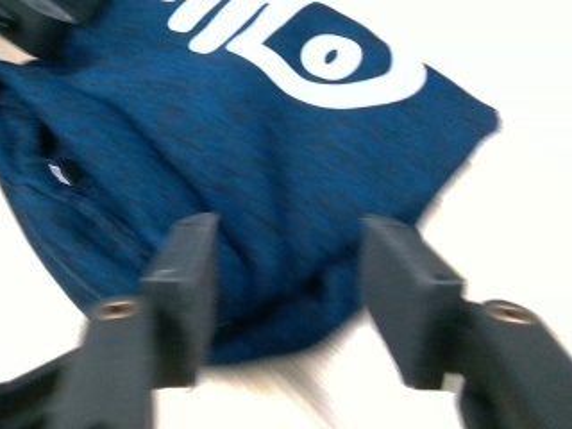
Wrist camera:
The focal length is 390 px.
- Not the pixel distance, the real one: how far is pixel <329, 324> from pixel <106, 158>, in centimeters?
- Roughly 10.8 cm.
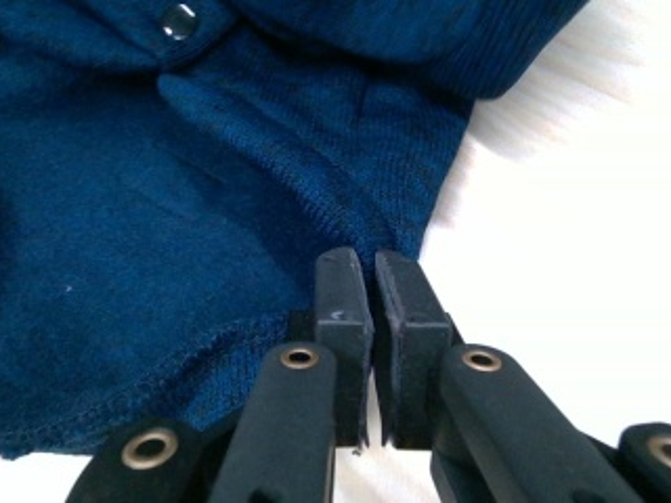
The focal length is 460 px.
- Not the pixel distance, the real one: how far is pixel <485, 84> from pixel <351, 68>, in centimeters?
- Roughly 4.4 cm.
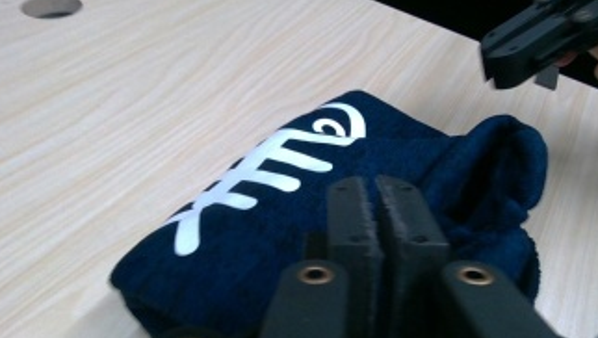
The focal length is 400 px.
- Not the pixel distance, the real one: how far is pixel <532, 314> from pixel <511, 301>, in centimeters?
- Roughly 0.4 cm.
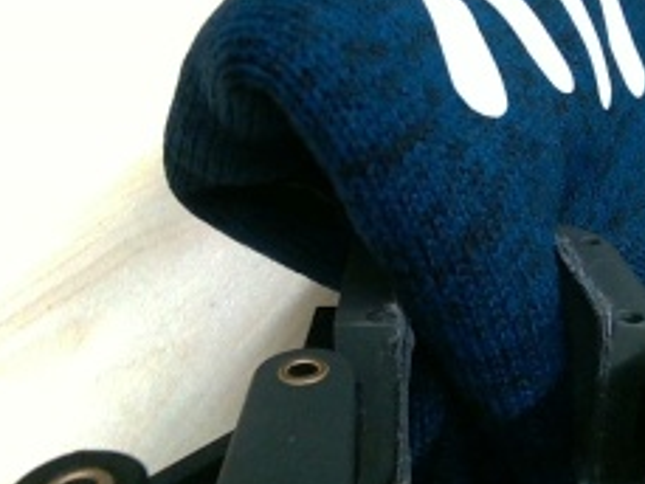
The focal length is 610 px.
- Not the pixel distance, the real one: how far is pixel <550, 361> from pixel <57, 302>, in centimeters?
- Roughly 12.6 cm.
